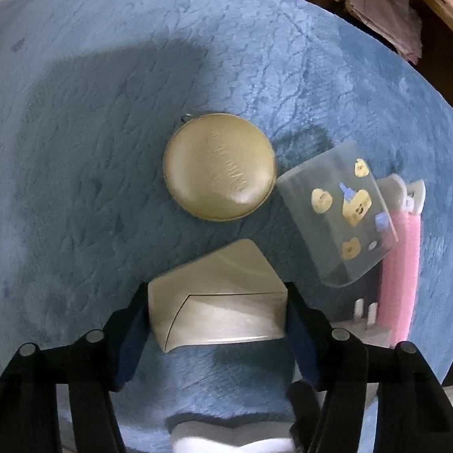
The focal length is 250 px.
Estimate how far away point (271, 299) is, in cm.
9.9
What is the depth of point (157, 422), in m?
0.12
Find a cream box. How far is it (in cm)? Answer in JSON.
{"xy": [219, 301], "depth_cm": 9.7}
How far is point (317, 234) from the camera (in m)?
0.11
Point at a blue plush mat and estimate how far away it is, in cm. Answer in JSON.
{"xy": [55, 157], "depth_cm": 11.7}
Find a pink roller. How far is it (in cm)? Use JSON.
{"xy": [400, 273], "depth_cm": 11.2}
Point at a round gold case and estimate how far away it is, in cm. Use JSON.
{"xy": [219, 165], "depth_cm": 11.0}
